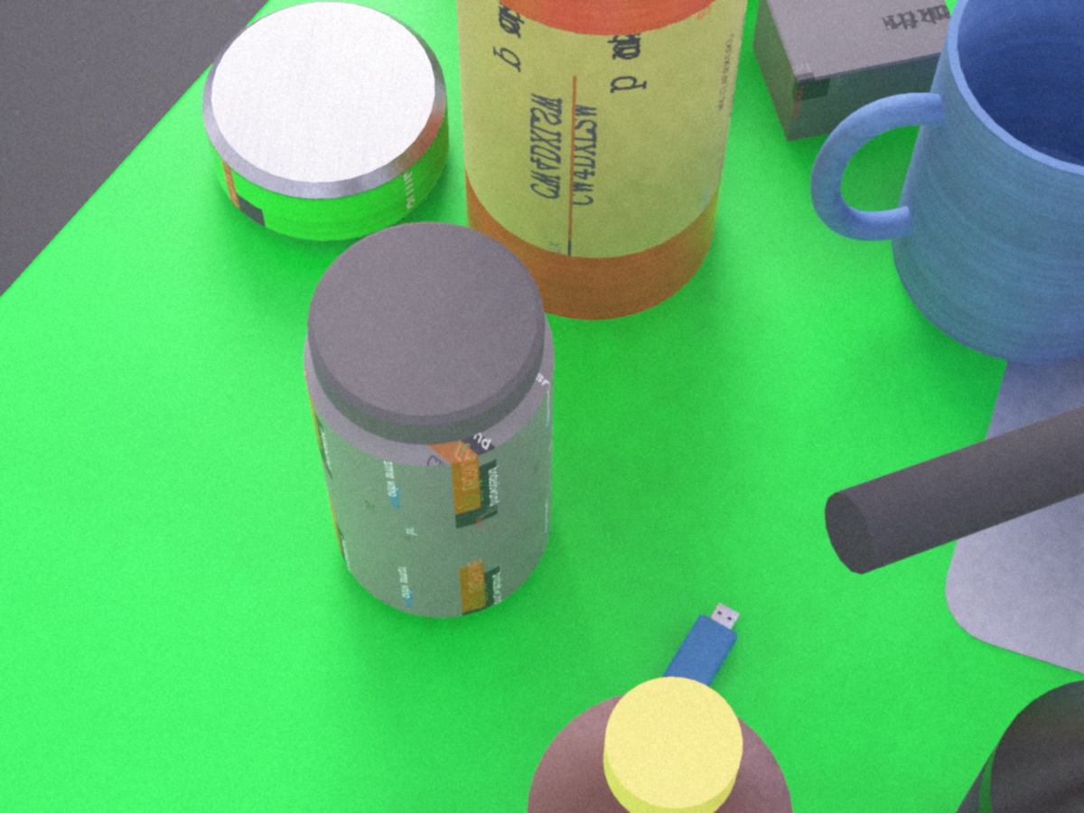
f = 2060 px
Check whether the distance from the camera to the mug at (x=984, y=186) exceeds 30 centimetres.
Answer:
Yes
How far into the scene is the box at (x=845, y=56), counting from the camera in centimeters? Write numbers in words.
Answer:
Seventy-two centimetres
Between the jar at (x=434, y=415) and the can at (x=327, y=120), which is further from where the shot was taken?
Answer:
The can
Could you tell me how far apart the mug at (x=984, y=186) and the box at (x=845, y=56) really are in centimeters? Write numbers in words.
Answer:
Eleven centimetres
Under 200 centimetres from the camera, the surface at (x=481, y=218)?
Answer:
Yes
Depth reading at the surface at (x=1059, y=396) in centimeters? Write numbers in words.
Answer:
Seventy centimetres
